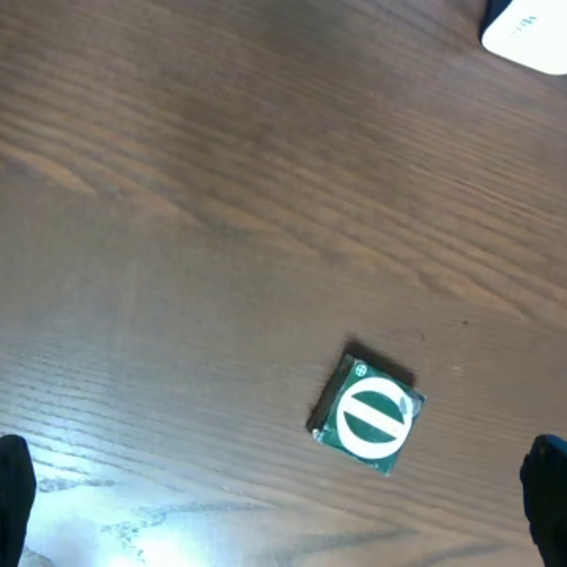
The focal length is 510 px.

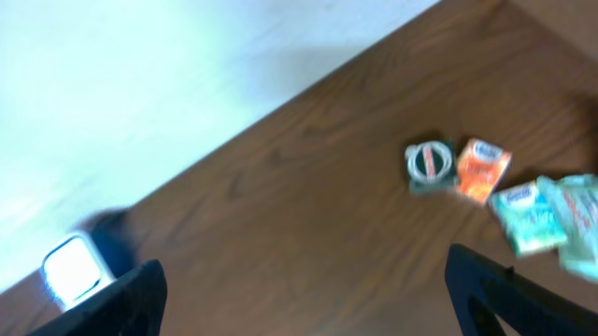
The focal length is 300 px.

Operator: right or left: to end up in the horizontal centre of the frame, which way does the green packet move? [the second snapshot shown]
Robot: Left
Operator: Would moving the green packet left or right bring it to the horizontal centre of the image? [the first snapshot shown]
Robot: Left
